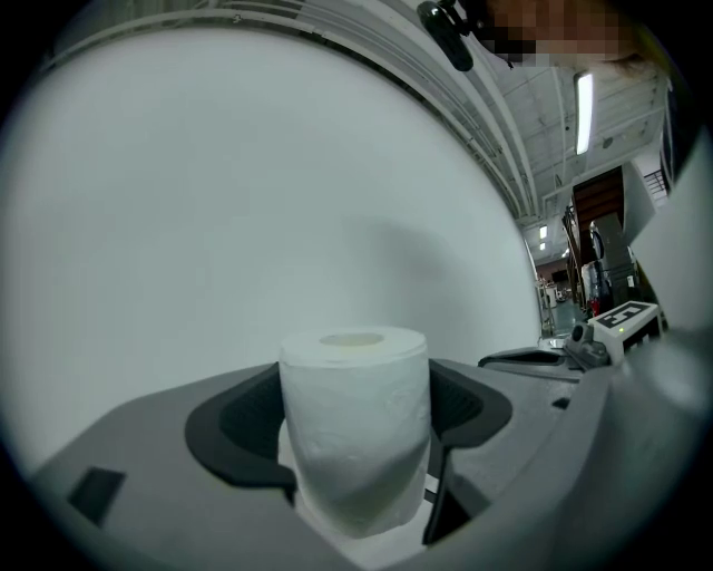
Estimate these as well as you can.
Prompt: Assess if the roll near x=354, y=429 is at a larger distance from the camera than the surface at x=343, y=196.
Response: nope

Prompt: Which is the more distant of the surface at x=340, y=154 and the surface at x=403, y=160?
Response: the surface at x=403, y=160

Prompt: Please estimate how far the surface at x=340, y=154 lies from the roll near x=354, y=429. (in inches)
Response: around 12.1 inches

Prompt: I want to know how far the surface at x=420, y=231 is from the surface at x=343, y=196. (in inches)
Response: around 5.7 inches

Prompt: Depth of the surface at x=313, y=235 from the viewer? (in inches)
Response: around 7.0 inches

Prompt: How far back from the lens is the surface at x=380, y=288? (in inches)
Response: around 8.1 inches

Prompt: Tell me the distance from the camera to the surface at x=495, y=181. (in inches)
Response: around 63.7 inches

Prompt: Quick one: depth of the surface at x=420, y=231? (in inches)
Response: around 10.7 inches

